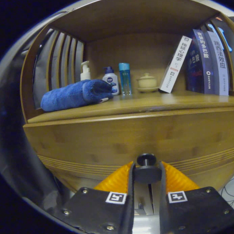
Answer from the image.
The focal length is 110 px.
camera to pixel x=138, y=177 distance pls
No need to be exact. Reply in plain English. Measured from the camera, pixel x=138, y=177 is 0.11 m away.
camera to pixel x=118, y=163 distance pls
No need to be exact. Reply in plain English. Measured from the camera, pixel x=118, y=163 is 0.16 m away.
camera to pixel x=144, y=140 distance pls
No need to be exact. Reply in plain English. Measured from the camera, pixel x=144, y=140 is 0.14 m away.
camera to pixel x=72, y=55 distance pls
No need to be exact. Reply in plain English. Measured from the camera, pixel x=72, y=55 is 0.37 m away.
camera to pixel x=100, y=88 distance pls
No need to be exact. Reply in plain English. Measured from the camera, pixel x=100, y=88 is 0.26 m away.
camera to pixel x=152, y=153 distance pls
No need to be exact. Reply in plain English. Measured from the camera, pixel x=152, y=153 is 0.14 m away.
